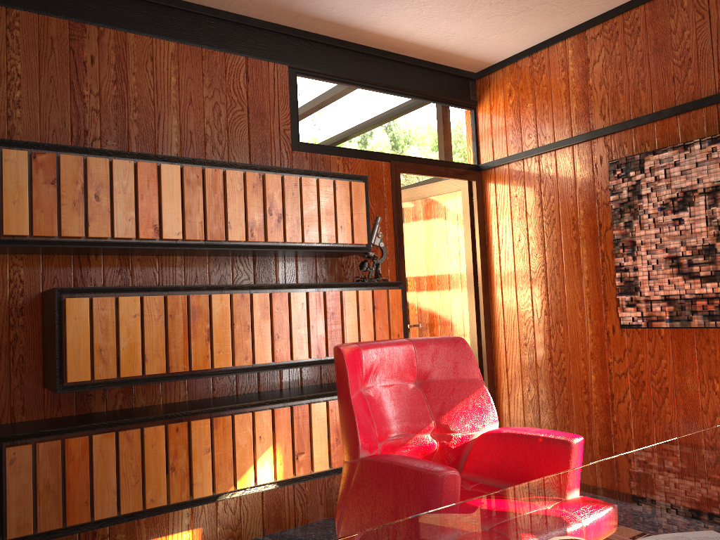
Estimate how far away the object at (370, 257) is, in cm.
327.0
